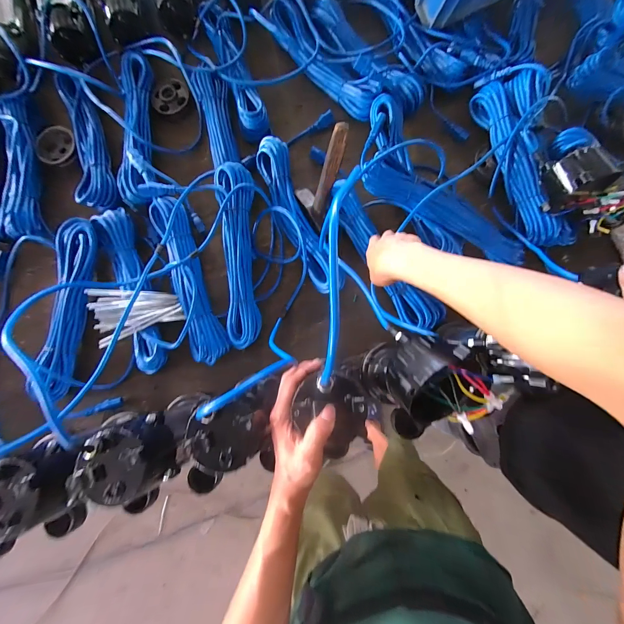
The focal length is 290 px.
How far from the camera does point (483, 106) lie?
1.973 ft

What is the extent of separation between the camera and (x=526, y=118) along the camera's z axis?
54.8cm

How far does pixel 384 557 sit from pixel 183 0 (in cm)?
114.3

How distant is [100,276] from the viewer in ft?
2.020

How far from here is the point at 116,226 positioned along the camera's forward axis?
59.5 centimetres

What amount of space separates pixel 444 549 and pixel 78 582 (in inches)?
67.31

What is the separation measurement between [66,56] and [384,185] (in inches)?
31.54

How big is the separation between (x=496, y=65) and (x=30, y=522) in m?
1.079

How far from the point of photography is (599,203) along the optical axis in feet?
1.633

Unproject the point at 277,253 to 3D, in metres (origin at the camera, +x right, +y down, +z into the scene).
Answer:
(-0.074, -0.124, 0.617)

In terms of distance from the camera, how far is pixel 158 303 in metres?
0.571

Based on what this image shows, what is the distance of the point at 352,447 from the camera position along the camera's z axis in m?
1.254

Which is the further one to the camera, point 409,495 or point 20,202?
point 20,202

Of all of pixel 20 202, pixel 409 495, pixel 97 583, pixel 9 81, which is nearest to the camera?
pixel 409 495

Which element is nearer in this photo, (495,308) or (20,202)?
(495,308)

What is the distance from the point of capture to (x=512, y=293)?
23.9cm

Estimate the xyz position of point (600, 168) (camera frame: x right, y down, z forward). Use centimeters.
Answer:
(45.7, -22.7, 45.9)

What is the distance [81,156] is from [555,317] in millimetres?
881

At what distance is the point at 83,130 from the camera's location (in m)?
0.654

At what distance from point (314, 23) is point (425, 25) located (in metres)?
0.248

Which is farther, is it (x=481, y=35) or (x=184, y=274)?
(x=481, y=35)

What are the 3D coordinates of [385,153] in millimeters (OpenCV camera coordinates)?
(132, -284, 519)

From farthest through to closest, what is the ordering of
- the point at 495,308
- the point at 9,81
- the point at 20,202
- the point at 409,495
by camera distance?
the point at 9,81 > the point at 20,202 > the point at 409,495 > the point at 495,308
